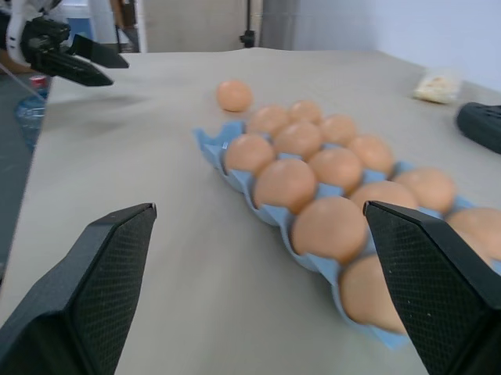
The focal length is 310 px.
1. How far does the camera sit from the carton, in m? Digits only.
0.230
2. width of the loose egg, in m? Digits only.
0.050
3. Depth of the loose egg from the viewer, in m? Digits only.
0.399
